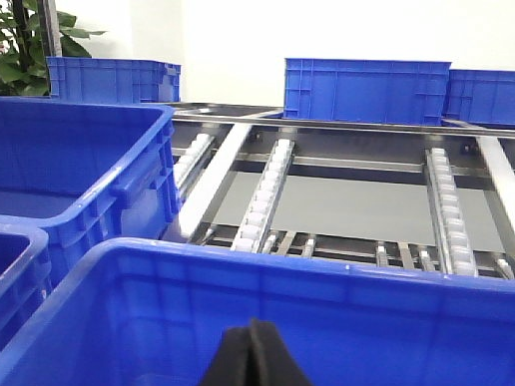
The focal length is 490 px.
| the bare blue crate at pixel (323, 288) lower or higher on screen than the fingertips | Higher. |
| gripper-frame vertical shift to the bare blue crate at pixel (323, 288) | Down by 0.11 m. |
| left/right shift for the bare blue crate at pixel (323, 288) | Right by 0.06 m. |
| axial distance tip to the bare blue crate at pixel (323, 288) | 0.25 m. |
